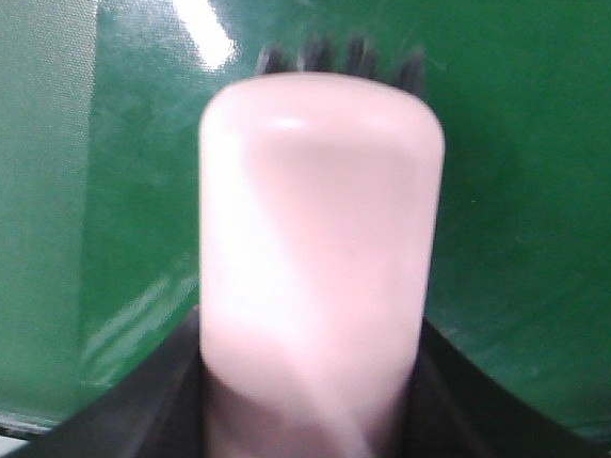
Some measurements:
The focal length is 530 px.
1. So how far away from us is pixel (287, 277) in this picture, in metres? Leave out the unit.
0.09
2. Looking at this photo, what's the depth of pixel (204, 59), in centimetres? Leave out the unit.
21
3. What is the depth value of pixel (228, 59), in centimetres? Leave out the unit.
21
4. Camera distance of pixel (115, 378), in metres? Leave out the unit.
0.26
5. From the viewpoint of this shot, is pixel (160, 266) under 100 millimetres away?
No.
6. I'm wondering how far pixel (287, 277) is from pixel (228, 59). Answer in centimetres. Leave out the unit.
14
